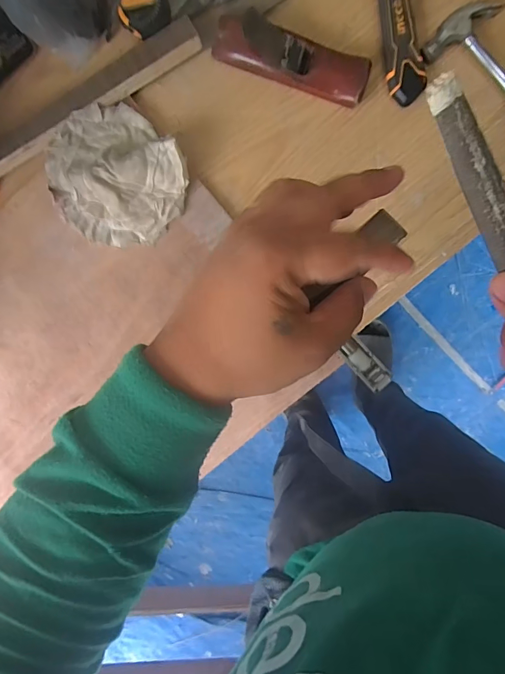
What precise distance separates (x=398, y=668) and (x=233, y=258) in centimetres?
21.8

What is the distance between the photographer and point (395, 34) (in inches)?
19.57

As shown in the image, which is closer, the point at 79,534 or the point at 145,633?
the point at 79,534

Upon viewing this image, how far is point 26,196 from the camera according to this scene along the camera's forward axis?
52.2 centimetres

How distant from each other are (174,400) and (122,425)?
0.029 m

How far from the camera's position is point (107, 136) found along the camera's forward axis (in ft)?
1.661

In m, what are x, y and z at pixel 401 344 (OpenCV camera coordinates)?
(0.445, 0.024, 1.198)

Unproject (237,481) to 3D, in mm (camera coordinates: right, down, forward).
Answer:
(-48, 457, 1275)

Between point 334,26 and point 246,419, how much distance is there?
20.85 inches

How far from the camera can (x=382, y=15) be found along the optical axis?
50.1cm

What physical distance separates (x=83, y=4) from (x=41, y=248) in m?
0.284

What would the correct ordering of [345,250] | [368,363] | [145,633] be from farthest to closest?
[145,633] > [368,363] > [345,250]

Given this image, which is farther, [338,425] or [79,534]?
[338,425]

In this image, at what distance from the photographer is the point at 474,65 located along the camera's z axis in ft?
1.668

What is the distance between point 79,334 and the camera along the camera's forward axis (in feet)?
1.803

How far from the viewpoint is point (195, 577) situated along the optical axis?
4.354 feet

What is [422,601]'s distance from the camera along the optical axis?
23.3cm

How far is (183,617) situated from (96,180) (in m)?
1.427

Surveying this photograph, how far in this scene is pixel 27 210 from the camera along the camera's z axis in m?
0.526

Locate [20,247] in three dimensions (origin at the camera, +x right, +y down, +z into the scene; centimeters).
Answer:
(-31.0, -11.9, 53.8)

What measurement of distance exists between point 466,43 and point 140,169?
0.435m

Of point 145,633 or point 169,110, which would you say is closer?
point 169,110

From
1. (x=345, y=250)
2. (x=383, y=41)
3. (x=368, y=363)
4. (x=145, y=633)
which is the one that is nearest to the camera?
(x=345, y=250)
